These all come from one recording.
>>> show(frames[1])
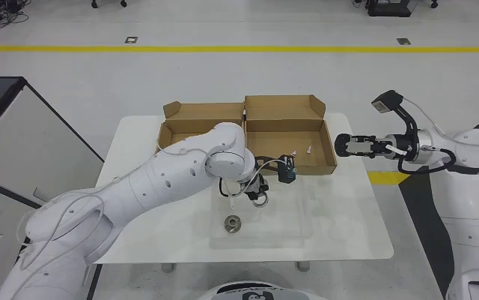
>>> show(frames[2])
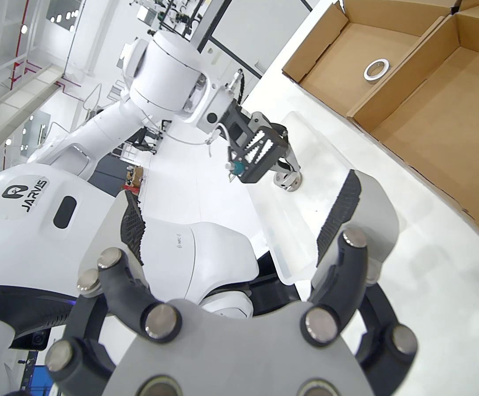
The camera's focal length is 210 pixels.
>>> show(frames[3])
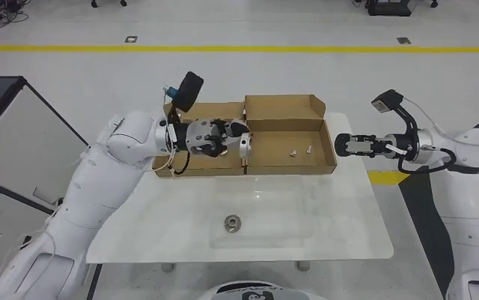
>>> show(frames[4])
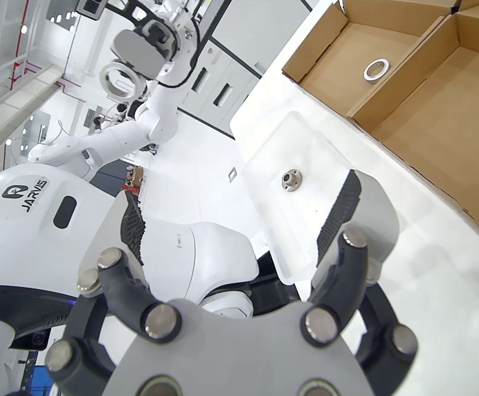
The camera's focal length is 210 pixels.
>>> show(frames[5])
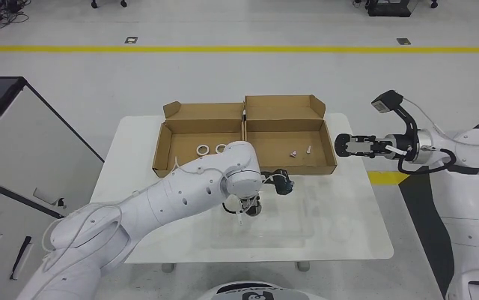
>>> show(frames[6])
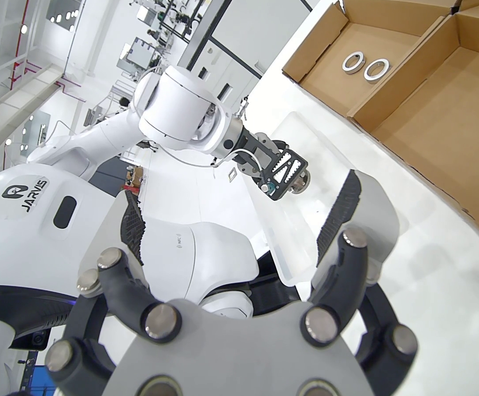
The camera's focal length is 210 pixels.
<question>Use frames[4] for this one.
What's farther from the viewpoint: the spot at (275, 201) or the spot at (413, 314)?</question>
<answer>spot at (275, 201)</answer>
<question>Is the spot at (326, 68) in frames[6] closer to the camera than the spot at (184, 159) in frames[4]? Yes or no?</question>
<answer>Yes.</answer>
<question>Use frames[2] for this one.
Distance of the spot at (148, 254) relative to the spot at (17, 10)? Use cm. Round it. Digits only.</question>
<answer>699</answer>
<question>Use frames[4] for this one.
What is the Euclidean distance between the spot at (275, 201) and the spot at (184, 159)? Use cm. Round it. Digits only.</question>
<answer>321</answer>
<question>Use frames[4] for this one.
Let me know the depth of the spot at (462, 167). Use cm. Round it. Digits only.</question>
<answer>27</answer>
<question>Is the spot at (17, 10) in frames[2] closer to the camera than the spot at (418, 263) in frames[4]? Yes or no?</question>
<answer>No.</answer>
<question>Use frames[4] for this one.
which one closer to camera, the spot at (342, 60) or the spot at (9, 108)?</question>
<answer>spot at (342, 60)</answer>
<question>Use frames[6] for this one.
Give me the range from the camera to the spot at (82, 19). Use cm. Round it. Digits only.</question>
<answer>446</answer>
